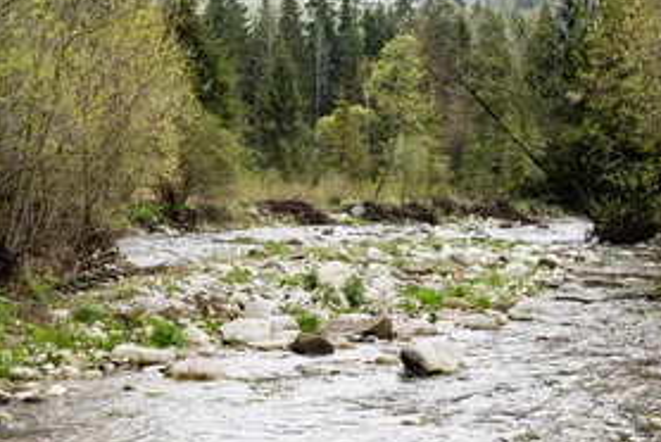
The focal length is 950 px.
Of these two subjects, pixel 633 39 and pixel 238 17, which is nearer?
pixel 633 39

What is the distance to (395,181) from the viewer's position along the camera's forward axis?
52.8 meters

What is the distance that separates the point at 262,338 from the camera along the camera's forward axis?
34.8 feet

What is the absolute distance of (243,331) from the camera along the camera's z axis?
10.7 meters

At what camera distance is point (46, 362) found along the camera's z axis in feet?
29.7

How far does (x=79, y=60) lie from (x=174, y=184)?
64.3ft

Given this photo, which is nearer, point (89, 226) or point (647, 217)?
point (89, 226)

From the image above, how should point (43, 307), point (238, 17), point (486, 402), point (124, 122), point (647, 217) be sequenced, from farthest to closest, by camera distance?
point (238, 17), point (647, 217), point (124, 122), point (43, 307), point (486, 402)

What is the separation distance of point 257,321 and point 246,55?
69065 millimetres

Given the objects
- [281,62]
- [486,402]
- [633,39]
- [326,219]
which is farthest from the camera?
[281,62]

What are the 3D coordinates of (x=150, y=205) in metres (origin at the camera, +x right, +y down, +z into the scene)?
(-5.89, -0.49, 31.94)

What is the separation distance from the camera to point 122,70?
47.2 feet

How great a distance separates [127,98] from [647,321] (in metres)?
8.37

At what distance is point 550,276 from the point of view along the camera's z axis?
1768 cm

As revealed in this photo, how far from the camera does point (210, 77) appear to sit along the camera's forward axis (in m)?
45.9

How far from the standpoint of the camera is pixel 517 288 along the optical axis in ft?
50.3

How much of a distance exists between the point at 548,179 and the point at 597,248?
8203 mm

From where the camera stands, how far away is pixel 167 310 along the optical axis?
37.9 ft

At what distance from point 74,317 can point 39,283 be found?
1.53 metres

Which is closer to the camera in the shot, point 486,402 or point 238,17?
point 486,402

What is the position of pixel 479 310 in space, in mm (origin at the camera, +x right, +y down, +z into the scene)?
(2070, 1241, 13018)

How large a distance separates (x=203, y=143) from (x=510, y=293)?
2074 centimetres

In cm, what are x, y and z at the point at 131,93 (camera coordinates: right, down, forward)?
(-302, -194, 1488)
